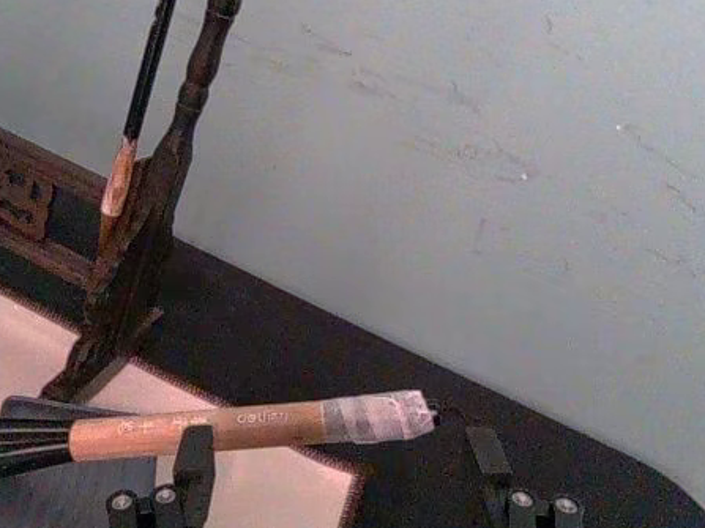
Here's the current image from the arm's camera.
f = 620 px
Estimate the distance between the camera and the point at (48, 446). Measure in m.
0.183
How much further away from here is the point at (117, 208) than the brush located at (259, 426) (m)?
0.082
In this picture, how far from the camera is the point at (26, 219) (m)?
0.300
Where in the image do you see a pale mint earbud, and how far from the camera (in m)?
No pale mint earbud in this image.
